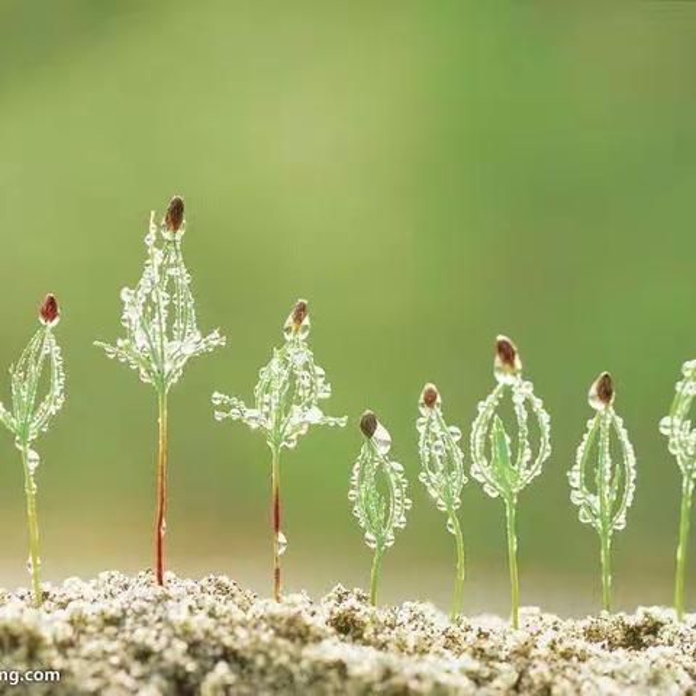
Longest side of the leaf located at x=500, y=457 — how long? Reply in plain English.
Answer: The span of the leaf located at x=500, y=457 along its longest direction is 1.4 centimetres.
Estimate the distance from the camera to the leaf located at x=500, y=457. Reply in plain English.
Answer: In camera coordinates, the leaf located at x=500, y=457 has a depth of 32.0 centimetres.
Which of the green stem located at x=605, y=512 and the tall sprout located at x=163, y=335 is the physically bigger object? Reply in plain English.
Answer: Measured along its longest side, the larger of the green stem located at x=605, y=512 and the tall sprout located at x=163, y=335 is the tall sprout.
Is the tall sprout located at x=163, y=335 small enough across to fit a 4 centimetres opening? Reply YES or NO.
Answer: YES
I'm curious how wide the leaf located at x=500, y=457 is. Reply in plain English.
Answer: A grasp on the leaf located at x=500, y=457 requires a jaw opening of about 0.3 centimetres.
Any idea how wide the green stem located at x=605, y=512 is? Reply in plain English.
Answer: The estimated width of the green stem located at x=605, y=512 is 0.2 centimetres.
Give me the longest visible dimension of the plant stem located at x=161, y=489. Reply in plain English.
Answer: Lengthwise, the plant stem located at x=161, y=489 comes in at around 3.3 centimetres.
